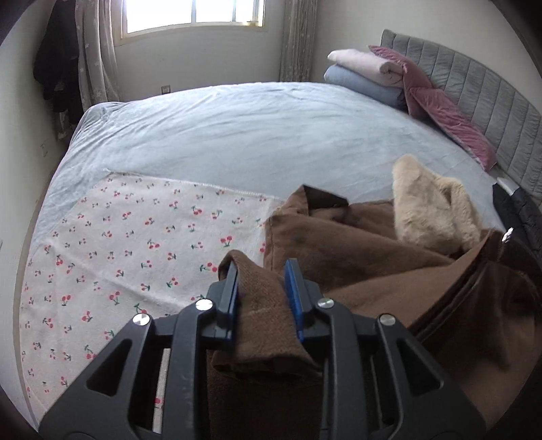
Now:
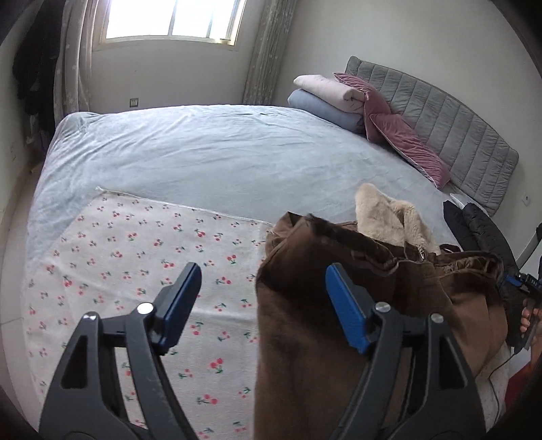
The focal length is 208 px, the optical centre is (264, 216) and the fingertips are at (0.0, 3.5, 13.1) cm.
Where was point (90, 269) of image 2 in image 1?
[81, 249]
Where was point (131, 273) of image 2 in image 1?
[115, 254]
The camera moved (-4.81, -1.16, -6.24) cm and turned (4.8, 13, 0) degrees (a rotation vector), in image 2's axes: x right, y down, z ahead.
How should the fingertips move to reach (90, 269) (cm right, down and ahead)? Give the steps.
Same point in image 1: (81, 249)
Lens distortion: too large to triangulate
Depth ≈ 18.2 cm
Right of the camera ≈ -21.3 cm
Down from the camera ≈ 6.5 cm
Offset = (right, down, depth) − fingertips = (-21.3, 6.5, 18.2) − (0.0, 3.5, 13.1) = (-21.3, 3.0, 5.1) cm
Would closing now pinch that exact spot? no
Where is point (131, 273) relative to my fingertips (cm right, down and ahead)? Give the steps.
Same point in image 1: (115, 254)
Lens distortion: too large to triangulate
Depth ≈ 20.4 cm
Right of the camera ≈ -15.8 cm
Down from the camera ≈ 6.8 cm
Offset = (right, down, depth) − fingertips = (-15.8, 6.8, 20.4) − (0.0, 3.5, 13.1) = (-15.8, 3.3, 7.3) cm
Would closing now pinch that exact spot? no
